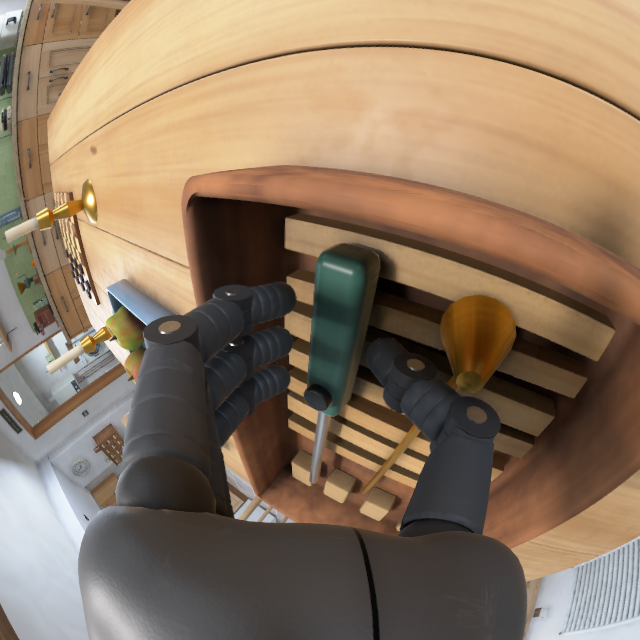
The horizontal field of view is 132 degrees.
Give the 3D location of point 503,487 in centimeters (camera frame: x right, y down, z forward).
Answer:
(13.5, 12.4, 14.7)

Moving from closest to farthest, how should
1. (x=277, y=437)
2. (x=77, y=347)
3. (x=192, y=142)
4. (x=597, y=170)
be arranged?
(x=597, y=170)
(x=192, y=142)
(x=277, y=437)
(x=77, y=347)

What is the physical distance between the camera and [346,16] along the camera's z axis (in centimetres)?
8.0

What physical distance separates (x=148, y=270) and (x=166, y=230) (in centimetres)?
9.7

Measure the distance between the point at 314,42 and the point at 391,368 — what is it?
0.569ft

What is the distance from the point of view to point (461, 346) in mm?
92

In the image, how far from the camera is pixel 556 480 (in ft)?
0.297

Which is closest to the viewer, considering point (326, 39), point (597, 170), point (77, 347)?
point (597, 170)

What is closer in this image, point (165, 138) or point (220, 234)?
point (220, 234)

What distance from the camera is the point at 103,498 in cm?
257.6

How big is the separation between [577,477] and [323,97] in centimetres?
22.8

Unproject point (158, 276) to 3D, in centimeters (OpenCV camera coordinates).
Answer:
(-19.9, -5.4, 30.1)

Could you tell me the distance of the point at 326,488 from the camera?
0.255 m

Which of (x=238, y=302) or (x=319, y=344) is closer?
(x=238, y=302)

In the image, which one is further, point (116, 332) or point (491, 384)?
point (116, 332)

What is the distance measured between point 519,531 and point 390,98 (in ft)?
0.777

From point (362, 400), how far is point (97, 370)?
293.08 inches

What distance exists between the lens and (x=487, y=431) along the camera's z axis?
3.00 inches

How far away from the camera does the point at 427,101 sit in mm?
91

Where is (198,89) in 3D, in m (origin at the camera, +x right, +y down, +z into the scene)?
(-0.092, -0.174, 0.145)

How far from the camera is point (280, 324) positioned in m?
0.198

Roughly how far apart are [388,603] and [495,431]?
0.078m

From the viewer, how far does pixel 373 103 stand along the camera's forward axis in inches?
4.09
